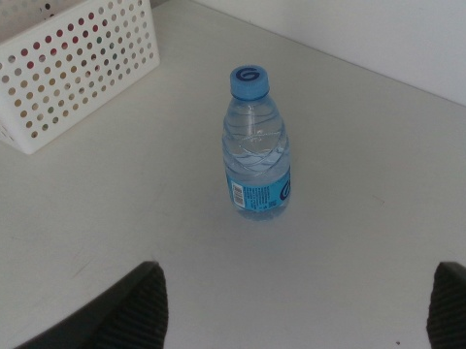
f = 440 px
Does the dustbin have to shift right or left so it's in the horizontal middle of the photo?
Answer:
right
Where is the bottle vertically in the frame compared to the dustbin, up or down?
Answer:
down
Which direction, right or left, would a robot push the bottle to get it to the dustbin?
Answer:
left
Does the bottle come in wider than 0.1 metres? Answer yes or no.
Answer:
no
